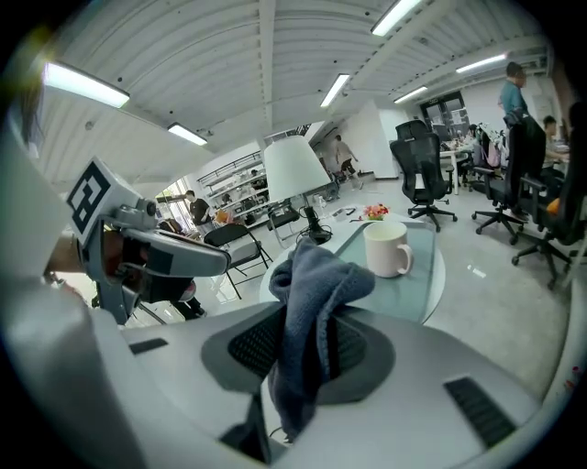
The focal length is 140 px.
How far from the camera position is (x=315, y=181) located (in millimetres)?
379

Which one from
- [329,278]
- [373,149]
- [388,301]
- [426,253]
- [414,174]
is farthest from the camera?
[373,149]

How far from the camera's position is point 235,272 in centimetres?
191.6

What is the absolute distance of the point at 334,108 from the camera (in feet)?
10.653

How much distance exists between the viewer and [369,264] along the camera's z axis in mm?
273

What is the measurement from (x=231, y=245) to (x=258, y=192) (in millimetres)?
1663

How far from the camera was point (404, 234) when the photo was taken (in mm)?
207

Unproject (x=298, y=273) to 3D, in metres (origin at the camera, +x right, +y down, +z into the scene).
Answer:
(0.001, 0.030, 0.100)

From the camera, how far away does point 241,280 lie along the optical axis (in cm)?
167.8

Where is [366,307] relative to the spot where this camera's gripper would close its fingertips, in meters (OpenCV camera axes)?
(0.126, 0.077, 0.102)

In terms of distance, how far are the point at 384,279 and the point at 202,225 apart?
3916mm

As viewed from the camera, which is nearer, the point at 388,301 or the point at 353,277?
the point at 353,277

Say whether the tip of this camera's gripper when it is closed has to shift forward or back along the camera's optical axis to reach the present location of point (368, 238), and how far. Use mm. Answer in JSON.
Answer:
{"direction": "forward", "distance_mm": 139}

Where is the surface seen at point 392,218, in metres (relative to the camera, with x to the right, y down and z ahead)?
(0.662, -0.098, 0.861)

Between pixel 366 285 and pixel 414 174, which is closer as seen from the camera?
pixel 366 285

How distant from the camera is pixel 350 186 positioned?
457.0 centimetres

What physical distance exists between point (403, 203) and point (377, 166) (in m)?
2.792

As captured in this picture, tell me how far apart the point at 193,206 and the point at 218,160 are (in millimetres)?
2179

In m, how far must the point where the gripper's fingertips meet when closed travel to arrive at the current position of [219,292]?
1.958

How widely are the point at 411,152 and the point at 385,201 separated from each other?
5.219 feet

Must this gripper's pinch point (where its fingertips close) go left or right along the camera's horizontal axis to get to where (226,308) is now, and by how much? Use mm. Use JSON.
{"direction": "left", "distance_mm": 764}

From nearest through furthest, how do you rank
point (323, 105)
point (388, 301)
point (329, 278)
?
point (329, 278)
point (388, 301)
point (323, 105)

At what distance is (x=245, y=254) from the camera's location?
1.380 m

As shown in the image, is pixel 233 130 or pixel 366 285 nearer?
pixel 366 285

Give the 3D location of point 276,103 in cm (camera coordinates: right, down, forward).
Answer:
(-48.5, -294.5, 247.2)

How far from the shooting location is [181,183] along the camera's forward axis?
417.1 centimetres
